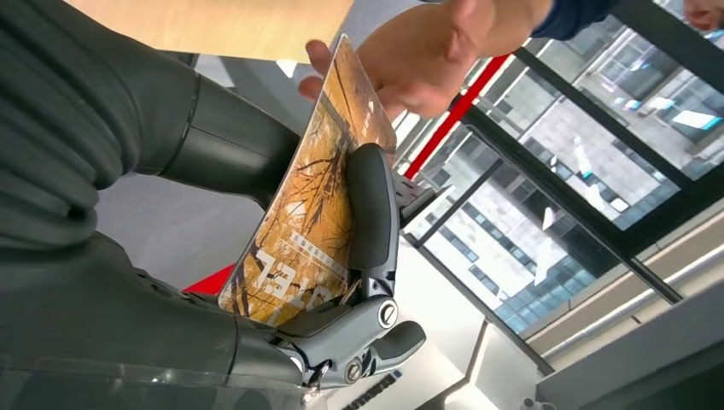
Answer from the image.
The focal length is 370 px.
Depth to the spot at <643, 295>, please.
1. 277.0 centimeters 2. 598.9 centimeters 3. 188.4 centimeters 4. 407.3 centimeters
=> 1. 277.0 centimeters
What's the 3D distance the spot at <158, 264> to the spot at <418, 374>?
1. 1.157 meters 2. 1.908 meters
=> 2. 1.908 meters
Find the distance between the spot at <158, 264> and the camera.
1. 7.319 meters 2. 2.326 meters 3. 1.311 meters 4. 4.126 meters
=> 2. 2.326 meters
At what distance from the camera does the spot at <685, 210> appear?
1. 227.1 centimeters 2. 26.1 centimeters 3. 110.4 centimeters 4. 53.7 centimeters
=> 1. 227.1 centimeters
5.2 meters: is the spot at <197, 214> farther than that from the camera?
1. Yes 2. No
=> 2. No
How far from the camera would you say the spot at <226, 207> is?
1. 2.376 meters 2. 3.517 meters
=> 1. 2.376 meters
